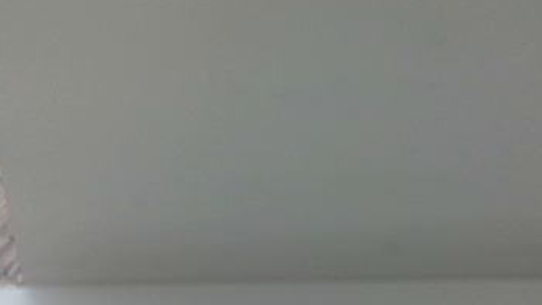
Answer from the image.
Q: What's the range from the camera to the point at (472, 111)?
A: 599 mm
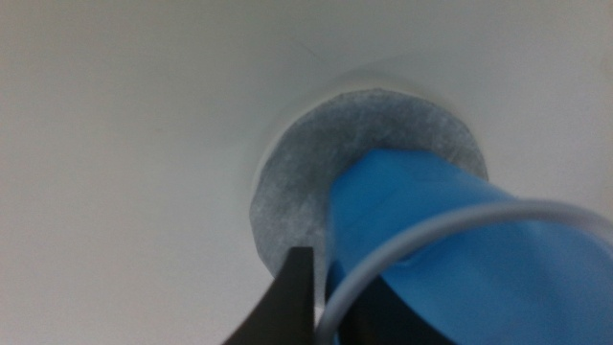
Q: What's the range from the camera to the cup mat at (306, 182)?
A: 148 mm
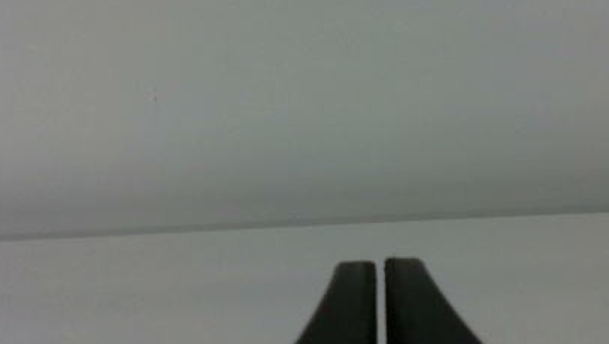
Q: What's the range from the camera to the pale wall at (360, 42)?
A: 610 mm
